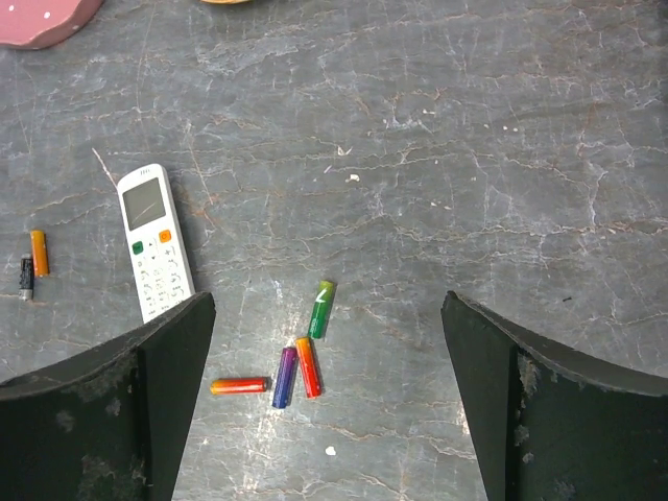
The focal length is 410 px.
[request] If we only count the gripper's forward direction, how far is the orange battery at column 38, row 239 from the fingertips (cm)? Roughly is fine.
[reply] 17 cm
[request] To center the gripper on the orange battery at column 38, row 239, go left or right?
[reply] left
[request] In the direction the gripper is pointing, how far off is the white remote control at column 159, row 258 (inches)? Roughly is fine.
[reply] 5 in
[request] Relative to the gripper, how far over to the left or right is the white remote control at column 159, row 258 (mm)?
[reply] 133 mm left
